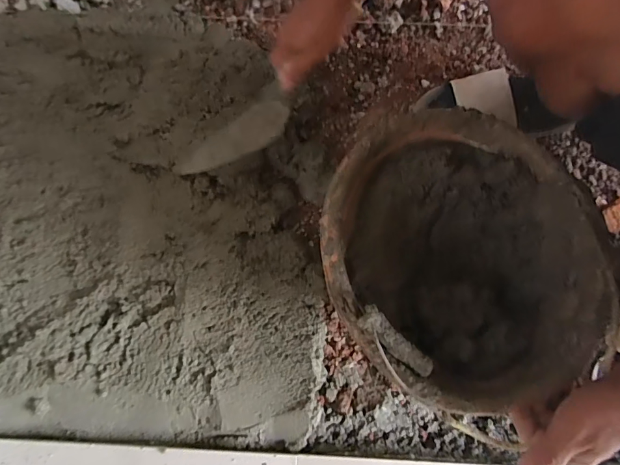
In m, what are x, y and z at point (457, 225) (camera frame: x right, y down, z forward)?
(0.167, -0.008, 0.461)

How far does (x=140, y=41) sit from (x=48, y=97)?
0.517ft

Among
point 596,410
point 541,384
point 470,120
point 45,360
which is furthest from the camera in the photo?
point 45,360

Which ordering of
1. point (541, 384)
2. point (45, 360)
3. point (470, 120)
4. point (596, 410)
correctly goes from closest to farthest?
point (596, 410) → point (541, 384) → point (470, 120) → point (45, 360)

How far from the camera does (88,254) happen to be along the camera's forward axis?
56.0 centimetres

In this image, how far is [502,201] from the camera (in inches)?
17.09

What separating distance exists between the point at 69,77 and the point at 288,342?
50.6 cm

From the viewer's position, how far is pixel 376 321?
35.5cm

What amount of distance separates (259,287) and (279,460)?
0.210 m

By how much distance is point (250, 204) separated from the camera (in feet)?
1.846

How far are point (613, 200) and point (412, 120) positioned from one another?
14.83 inches

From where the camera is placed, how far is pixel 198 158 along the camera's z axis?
1.807ft

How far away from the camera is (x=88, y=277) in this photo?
0.554m

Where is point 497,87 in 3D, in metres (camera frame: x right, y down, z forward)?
(0.257, -0.200, 0.548)

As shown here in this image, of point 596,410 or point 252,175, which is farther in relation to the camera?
point 252,175

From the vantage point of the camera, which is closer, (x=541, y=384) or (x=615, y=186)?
(x=541, y=384)

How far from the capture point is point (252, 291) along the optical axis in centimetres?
55.3

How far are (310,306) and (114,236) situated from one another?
0.945 ft

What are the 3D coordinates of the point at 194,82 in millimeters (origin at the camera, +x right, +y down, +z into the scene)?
(-170, -221, 588)

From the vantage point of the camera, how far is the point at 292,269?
55.2 centimetres

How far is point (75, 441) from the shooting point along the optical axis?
51.7 cm

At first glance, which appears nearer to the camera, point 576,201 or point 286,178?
point 576,201

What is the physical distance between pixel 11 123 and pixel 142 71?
203mm
